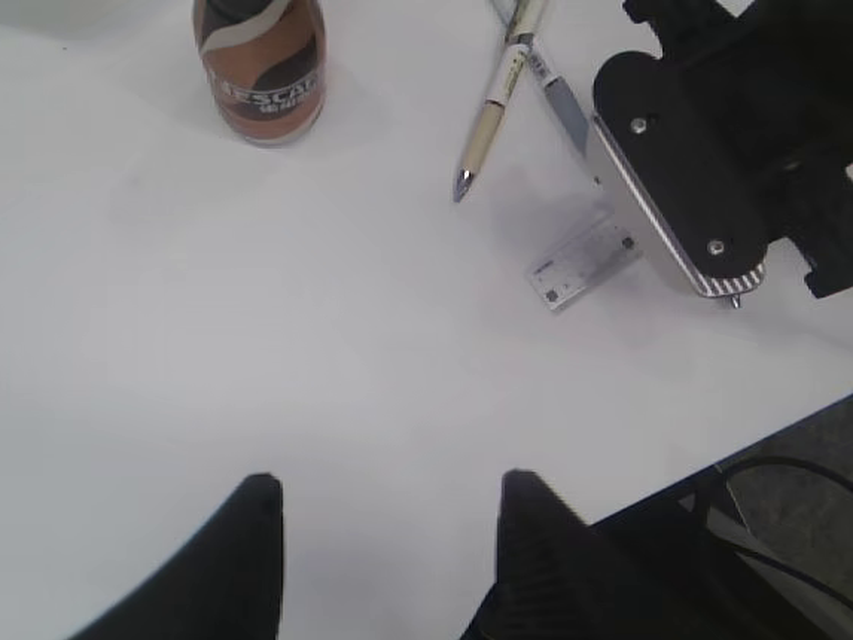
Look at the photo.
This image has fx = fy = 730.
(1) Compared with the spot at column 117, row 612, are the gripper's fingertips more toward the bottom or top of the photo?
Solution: The gripper's fingertips are nearer the top of the photo than the spot at column 117, row 612.
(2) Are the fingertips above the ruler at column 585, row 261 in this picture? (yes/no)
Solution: No.
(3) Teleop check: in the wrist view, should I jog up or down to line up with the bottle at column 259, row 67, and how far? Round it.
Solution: The gripper's vertical error to the bottle at column 259, row 67, expressed in its own frame, is 0.07 m up.
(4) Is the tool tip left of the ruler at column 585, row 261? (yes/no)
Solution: Yes.
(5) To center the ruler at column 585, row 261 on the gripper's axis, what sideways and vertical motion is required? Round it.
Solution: The alignment correction needed for the ruler at column 585, row 261 in gripper coordinates is 0.11 m to the right and 0.03 m down.
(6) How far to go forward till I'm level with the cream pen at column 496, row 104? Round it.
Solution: Measured along the approach axis, the fingertips are short of the cream pen at column 496, row 104 by 0.31 m.
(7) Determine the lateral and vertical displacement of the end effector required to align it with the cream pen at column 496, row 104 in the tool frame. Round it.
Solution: The sideways and vertical offset from the gripper's axis to the cream pen at column 496, row 104 is 0.06 m to the right and 0.05 m up.
